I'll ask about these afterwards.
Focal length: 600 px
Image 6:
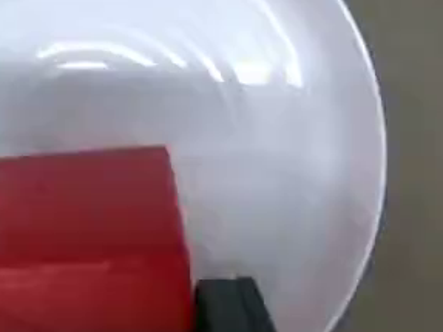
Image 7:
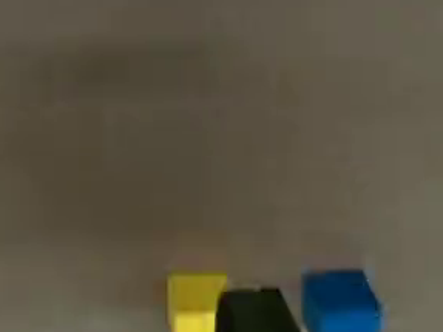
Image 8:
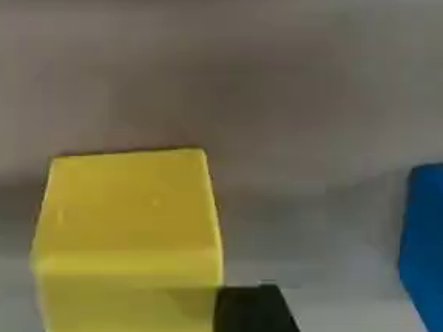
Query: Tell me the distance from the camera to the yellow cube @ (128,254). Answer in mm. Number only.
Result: 147
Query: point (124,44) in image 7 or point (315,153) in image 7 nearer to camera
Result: point (124,44) in image 7
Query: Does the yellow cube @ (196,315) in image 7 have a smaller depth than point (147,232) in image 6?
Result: no
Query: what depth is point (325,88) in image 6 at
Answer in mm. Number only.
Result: 190
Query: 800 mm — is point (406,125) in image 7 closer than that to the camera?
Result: yes
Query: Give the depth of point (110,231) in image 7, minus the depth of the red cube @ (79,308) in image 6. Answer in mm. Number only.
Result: 358
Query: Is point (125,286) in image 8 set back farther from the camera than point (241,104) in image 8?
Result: no
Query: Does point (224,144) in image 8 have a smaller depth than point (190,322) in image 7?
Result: yes
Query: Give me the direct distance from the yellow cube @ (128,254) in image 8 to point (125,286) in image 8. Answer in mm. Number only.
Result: 8
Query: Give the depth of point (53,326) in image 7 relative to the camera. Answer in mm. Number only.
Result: 519
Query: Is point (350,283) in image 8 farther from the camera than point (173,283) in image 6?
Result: yes
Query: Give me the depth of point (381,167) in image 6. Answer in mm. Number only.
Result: 188
